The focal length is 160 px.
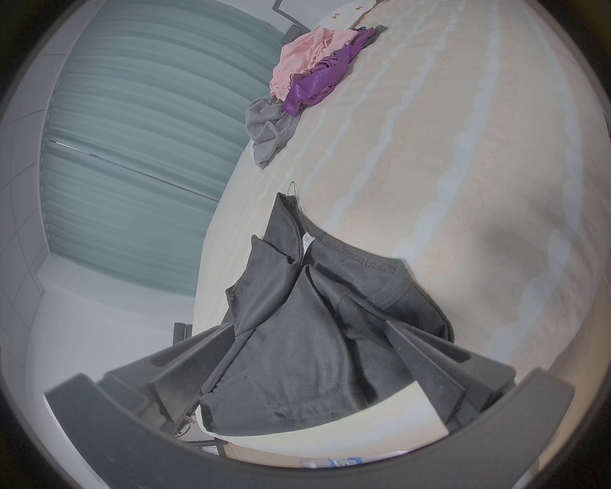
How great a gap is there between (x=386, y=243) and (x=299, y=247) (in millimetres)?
88

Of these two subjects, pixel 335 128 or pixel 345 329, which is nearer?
pixel 345 329

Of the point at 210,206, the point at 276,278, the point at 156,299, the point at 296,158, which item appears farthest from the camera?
the point at 156,299

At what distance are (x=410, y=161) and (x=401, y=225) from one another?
0.054 metres

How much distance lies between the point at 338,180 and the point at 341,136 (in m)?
0.070

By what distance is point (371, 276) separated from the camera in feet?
0.352

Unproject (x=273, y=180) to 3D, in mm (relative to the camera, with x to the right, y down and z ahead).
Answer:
(-62, -128, 317)

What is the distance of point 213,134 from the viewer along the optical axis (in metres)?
1.159

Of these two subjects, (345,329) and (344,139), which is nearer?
(345,329)

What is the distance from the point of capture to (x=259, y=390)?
0.468 ft

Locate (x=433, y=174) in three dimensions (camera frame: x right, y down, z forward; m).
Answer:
(0.088, -0.048, 0.090)

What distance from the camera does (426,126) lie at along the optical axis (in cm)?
9.8

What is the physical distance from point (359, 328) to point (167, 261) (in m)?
2.409

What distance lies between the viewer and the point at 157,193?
4.062 ft

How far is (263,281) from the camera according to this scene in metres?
0.213

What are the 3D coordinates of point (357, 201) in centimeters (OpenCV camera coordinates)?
(4.6, -3.9, 14.1)

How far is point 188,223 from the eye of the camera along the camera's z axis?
1.563m

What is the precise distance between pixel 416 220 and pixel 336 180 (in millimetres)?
99

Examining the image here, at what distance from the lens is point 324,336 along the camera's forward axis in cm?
10.9

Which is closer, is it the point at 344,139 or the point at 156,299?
the point at 344,139

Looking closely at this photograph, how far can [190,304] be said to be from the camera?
2.076 metres

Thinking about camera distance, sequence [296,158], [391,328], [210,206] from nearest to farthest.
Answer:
[391,328] → [296,158] → [210,206]

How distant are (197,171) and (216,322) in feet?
4.872
